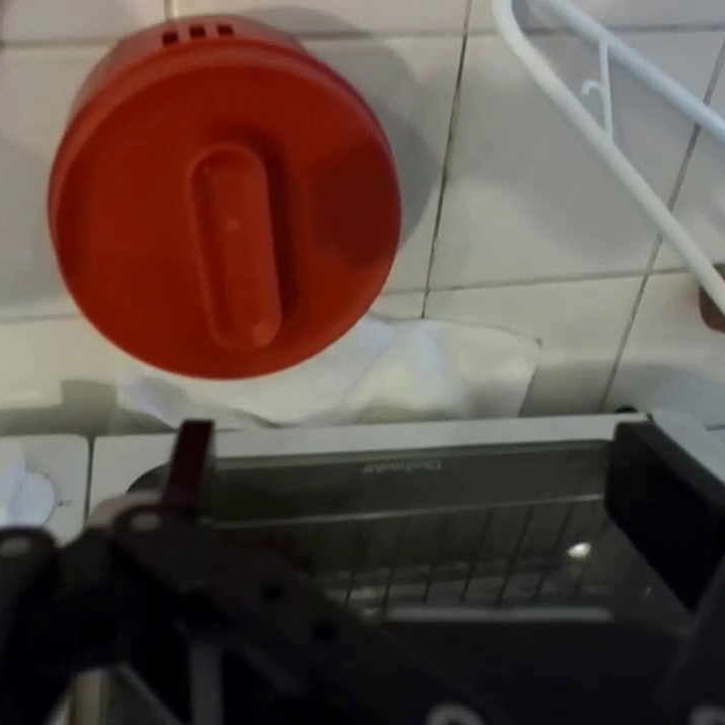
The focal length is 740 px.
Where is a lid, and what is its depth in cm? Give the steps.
Location: (224, 197)
Edge pixels: (55, 243), (394, 171)
Apparent span = sqrt((394 - 55)**2 + (243 - 171)**2) = 347 px
Physical span ~ 11.2 cm
Distance = focal length * physical span / apparent span = 740 * 11.2 / 347 = 23.9 cm
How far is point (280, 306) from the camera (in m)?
0.251
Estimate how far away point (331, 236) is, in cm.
24.9
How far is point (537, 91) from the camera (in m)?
0.297
